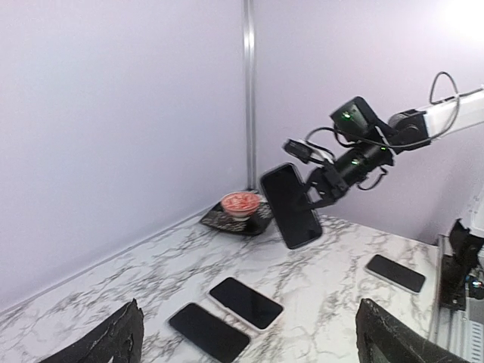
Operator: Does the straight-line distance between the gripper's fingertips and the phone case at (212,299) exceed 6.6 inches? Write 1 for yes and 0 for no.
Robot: 1
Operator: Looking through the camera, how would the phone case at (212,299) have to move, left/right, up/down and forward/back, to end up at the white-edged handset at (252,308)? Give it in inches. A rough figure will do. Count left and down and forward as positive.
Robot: [-3, 0, -1]
